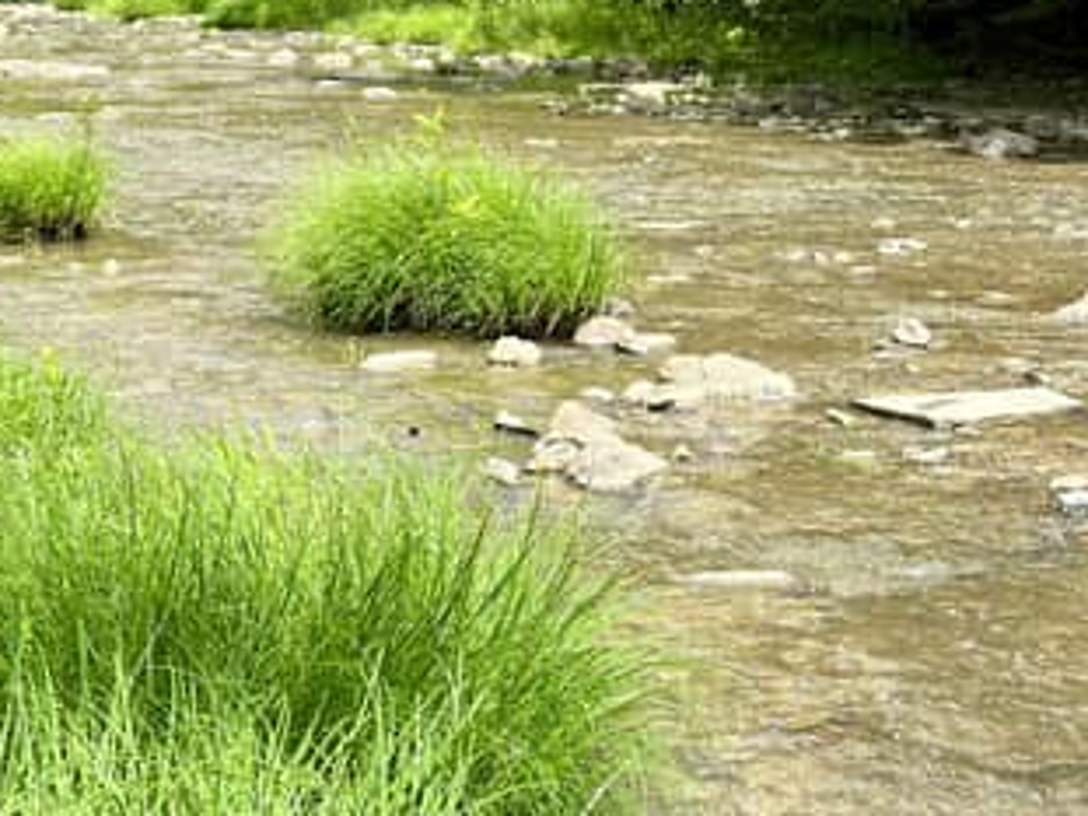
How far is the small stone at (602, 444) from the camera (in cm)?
503.9
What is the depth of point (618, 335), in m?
6.559
